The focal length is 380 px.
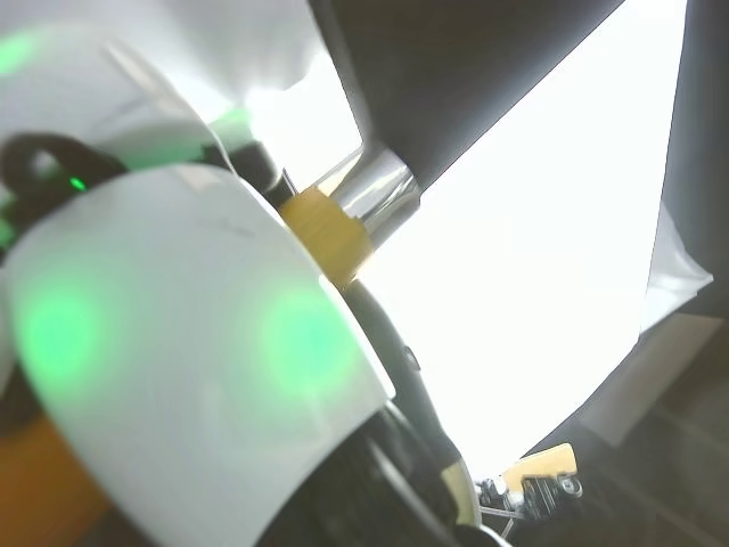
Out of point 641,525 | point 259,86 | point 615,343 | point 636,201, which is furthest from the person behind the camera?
point 641,525

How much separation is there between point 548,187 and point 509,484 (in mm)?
288

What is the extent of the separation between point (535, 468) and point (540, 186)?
0.872ft

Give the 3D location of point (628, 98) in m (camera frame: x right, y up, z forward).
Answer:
(0.253, 0.212, 0.371)

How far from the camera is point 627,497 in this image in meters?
1.887

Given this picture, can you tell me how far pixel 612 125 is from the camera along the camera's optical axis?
1.250 ft

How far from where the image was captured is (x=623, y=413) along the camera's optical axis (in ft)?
6.407

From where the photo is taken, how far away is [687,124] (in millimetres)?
438

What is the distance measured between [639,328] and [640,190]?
1.033 ft

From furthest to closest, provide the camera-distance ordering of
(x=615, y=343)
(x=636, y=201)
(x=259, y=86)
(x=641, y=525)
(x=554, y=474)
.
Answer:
(x=641, y=525) > (x=615, y=343) > (x=636, y=201) > (x=554, y=474) > (x=259, y=86)

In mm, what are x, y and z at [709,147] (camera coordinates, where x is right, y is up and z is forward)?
(417, 202, 462)

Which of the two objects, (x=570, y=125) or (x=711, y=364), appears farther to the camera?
(x=711, y=364)

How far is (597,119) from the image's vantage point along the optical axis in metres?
0.365

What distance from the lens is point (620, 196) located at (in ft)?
1.473

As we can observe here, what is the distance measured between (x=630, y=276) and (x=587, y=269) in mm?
135

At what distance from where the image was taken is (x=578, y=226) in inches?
17.11

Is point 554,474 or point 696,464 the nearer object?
point 554,474

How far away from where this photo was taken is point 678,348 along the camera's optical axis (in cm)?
197.7

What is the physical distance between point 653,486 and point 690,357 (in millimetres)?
709

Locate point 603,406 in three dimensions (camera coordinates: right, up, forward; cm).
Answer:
(118.1, -52.3, 195.5)

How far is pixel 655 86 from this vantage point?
37.7cm

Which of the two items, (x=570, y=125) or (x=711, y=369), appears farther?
(x=711, y=369)

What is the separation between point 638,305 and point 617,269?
0.151 metres
